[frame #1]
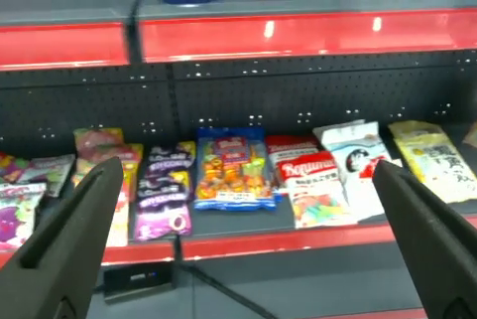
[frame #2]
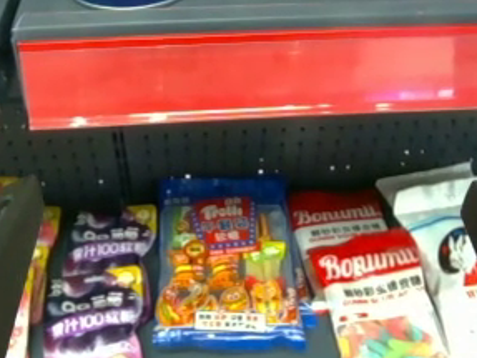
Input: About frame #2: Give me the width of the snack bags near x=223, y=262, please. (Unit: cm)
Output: 15.5cm
